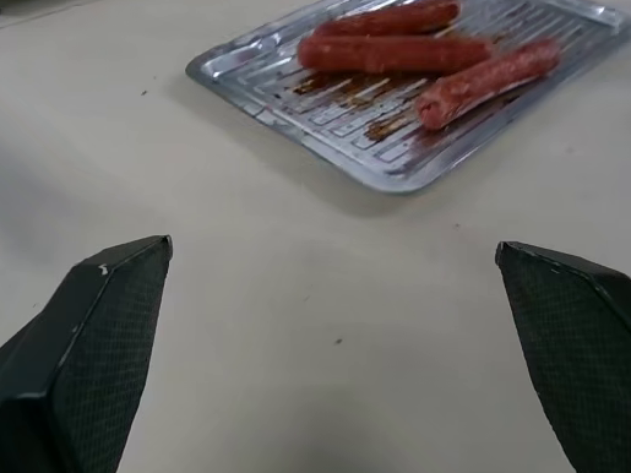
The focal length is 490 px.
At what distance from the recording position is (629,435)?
6.5 cm

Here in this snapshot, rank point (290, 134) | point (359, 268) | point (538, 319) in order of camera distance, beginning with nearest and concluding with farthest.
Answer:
1. point (538, 319)
2. point (359, 268)
3. point (290, 134)

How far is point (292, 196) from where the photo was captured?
0.171 meters

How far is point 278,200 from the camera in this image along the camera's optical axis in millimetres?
170

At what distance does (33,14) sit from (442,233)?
11.25 inches

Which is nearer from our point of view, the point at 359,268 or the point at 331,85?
the point at 359,268

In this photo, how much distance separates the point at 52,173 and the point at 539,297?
6.87 inches

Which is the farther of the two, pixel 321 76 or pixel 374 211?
pixel 321 76

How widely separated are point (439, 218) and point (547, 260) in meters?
0.077

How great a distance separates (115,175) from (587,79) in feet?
0.684

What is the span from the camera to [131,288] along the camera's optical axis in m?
0.078

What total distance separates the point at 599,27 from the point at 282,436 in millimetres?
265

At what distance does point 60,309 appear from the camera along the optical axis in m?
0.064

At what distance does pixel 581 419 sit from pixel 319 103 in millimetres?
164

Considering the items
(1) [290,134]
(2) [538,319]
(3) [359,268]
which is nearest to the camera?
(2) [538,319]

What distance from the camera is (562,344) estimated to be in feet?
0.263

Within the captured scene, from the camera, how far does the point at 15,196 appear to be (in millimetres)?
173

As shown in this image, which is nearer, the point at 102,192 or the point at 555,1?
the point at 102,192

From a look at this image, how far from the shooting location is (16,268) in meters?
0.148

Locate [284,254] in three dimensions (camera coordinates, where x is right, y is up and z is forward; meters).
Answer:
(-0.010, -0.006, 0.152)

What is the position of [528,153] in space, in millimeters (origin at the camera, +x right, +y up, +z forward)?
(80, 31, 183)

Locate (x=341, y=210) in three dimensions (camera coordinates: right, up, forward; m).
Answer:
(0.009, 0.009, 0.166)

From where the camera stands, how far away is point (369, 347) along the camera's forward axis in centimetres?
12.8
